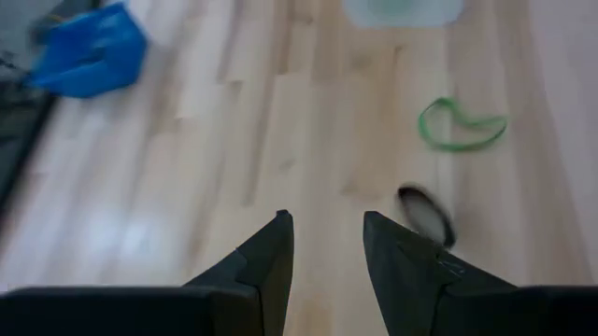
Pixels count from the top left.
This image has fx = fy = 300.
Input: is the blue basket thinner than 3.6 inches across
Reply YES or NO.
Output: NO
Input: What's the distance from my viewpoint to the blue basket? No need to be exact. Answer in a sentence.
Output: The camera is 19 inches from the blue basket.
